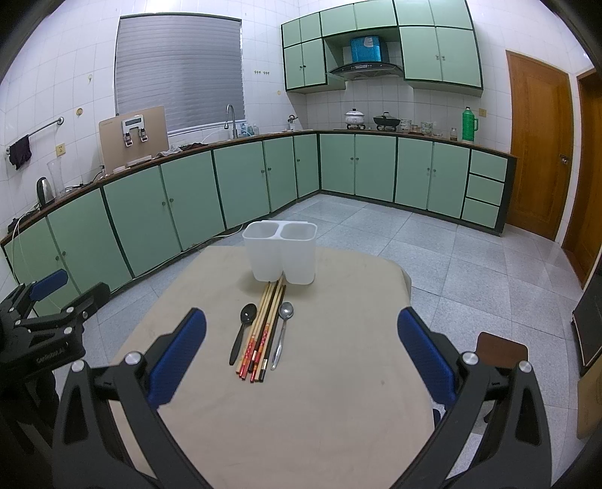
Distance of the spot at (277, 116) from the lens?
8.5 feet

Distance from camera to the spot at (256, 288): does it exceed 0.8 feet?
Yes

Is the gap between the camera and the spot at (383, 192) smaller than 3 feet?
No

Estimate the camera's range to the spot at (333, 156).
8.2 feet

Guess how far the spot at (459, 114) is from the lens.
5.8 feet

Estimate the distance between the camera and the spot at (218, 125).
6.7 feet

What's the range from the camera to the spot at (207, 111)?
6.2 feet

